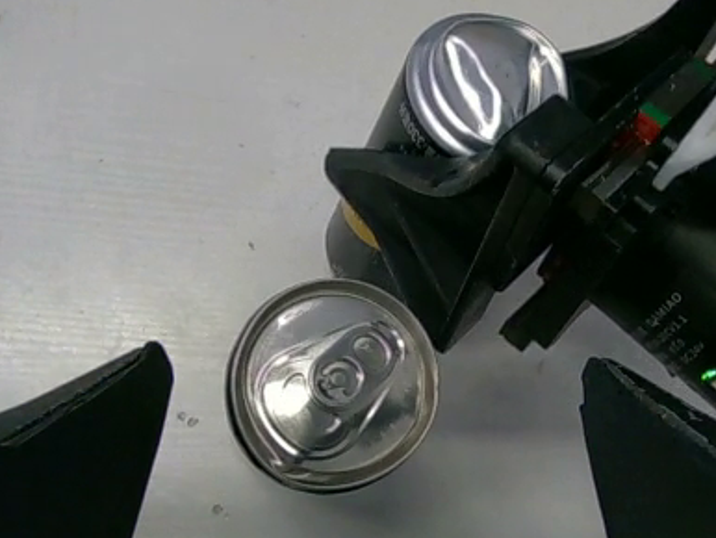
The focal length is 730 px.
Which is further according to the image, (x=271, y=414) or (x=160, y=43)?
(x=160, y=43)

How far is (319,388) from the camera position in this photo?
187 millimetres

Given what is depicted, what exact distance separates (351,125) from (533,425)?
17.3cm

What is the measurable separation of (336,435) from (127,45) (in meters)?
0.258

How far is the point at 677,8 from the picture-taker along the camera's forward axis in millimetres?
199

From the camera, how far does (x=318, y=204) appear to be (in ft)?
1.165

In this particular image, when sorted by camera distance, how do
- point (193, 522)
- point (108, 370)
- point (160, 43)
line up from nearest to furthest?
point (108, 370), point (193, 522), point (160, 43)

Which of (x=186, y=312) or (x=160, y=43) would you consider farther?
(x=160, y=43)

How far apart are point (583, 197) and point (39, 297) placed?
251 mm

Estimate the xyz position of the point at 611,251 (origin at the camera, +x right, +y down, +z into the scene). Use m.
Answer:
(0.062, -0.004, 0.173)

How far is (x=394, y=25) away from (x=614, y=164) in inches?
9.73

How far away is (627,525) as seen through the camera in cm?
11.5

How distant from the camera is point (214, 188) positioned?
35.0 centimetres

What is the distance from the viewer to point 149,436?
143 millimetres

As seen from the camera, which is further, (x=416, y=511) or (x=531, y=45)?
(x=416, y=511)

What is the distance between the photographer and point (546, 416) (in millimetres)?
341

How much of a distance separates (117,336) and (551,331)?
0.198 m

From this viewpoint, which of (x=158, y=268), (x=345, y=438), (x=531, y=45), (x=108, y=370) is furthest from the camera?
(x=158, y=268)

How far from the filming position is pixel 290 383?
189mm

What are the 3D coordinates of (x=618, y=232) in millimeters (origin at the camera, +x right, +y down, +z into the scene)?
(63, -9, 171)

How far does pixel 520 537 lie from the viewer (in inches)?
12.77

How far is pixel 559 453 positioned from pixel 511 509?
0.116ft

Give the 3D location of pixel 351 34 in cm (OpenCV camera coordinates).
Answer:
(-0.3, -12.3, 38.4)
